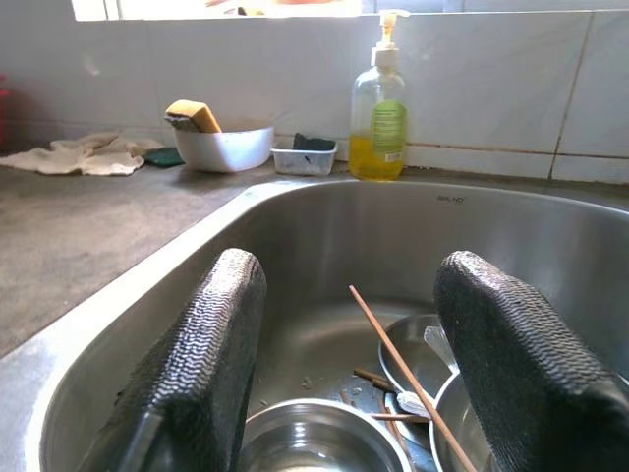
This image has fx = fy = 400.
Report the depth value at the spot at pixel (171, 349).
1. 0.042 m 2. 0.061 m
2
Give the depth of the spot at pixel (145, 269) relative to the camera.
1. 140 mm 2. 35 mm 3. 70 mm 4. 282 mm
4
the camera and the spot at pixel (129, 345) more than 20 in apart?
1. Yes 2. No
2
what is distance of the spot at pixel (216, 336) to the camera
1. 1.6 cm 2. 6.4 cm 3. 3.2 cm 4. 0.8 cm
2
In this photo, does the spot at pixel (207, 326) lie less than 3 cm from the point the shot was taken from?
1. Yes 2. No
2
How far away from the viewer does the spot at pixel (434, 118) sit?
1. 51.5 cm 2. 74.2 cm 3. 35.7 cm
1
